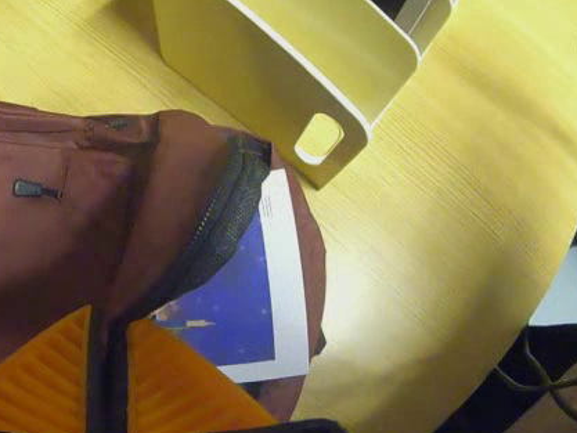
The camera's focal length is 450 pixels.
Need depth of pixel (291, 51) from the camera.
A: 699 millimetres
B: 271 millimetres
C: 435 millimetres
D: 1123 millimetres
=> B
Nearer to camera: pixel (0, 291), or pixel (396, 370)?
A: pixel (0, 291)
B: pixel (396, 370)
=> A
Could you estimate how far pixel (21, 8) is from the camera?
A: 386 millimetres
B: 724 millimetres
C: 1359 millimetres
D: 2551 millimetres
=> A
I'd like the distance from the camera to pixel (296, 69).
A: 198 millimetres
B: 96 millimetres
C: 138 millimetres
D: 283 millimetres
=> D
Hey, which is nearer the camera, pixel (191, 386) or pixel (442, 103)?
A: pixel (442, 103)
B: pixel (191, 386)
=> B
